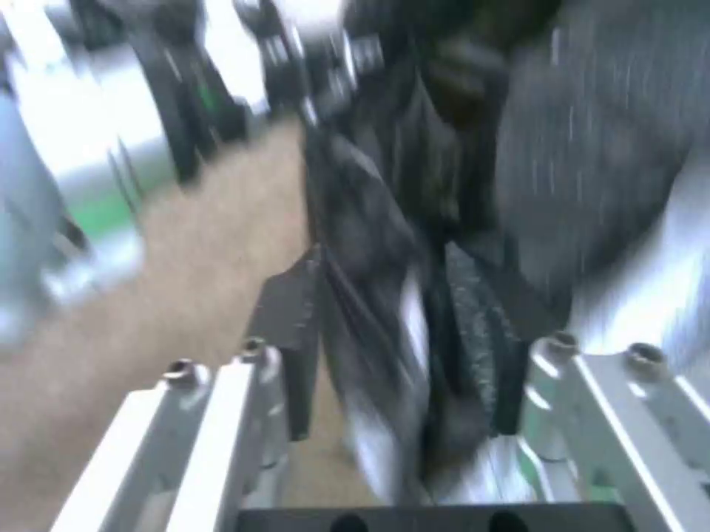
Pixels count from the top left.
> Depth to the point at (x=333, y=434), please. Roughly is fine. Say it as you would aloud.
Fifty-eight centimetres
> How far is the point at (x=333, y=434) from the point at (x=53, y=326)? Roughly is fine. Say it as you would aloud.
Sixty-one centimetres
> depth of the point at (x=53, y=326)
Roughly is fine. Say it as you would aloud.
Seventy-two centimetres
